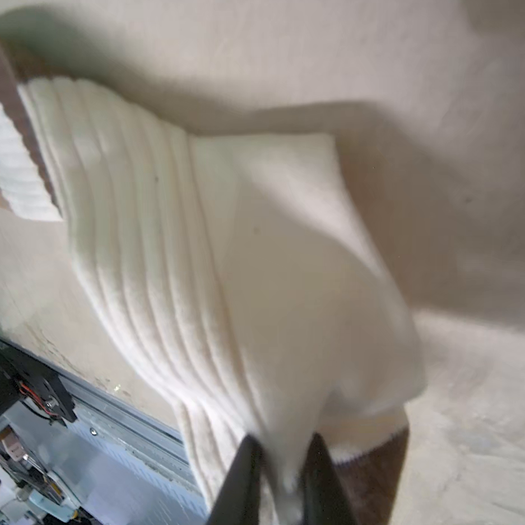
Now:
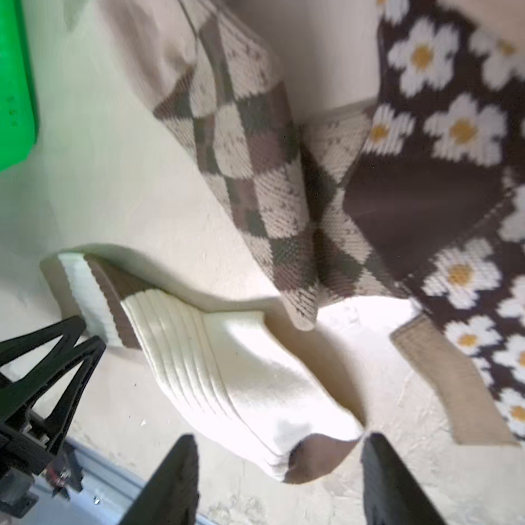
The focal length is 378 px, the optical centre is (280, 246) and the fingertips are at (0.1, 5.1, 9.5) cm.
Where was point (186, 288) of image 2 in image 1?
[161, 84]
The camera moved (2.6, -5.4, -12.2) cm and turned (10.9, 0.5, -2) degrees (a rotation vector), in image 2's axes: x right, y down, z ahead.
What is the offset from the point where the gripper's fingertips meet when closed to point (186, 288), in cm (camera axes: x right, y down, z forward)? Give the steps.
In image 1: (161, 84)
Lens distortion: small
With the camera's turn undone = (161, 84) rotated by (-10.9, -0.5, 2) degrees = (169, 160)
Parallax in y = 160 - 288 = -128 px
Pixels from centre = 160 - 246 = -86 px
Depth = (focal length * move down - pixels from centre * move ahead) / parallax = (378 * (-5.4) - (-86) * (-12.2)) / (-128) = (-2041.2 - 1049.2) / (-128) = -3090.4 / (-128) = 24.1 cm
Right of the camera ~ -6.0 cm
Down from the camera ~ 2.5 cm
Offset = (right, down, depth) - fingertips = (-6.0, 2.5, 24.1) - (0.1, 5.1, 9.5) = (-6.1, -2.6, 14.6) cm
Between the fingers? no
